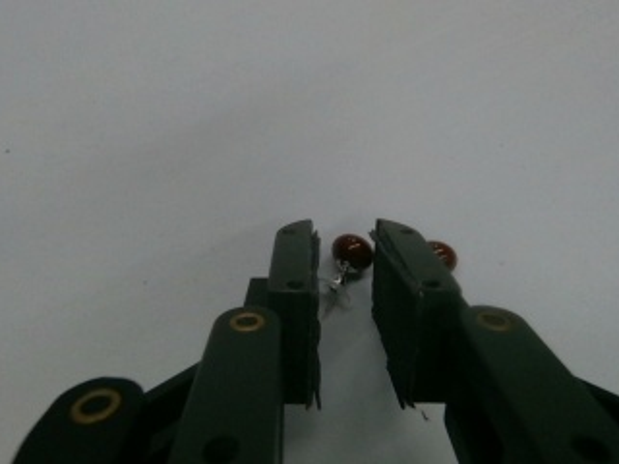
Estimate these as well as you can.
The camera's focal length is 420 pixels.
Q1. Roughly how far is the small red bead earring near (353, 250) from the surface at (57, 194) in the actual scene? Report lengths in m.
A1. Best guess: 0.094 m.

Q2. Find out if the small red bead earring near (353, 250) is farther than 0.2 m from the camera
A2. Nope

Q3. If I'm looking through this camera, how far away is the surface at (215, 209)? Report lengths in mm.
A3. The surface at (215, 209) sits about 127 mm away.

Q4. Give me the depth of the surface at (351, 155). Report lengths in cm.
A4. Estimated at 13.6 cm.

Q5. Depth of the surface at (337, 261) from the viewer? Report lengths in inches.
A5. It's 4.5 in away.

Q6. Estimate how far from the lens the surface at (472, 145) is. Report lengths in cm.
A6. Close to 13.8 cm.

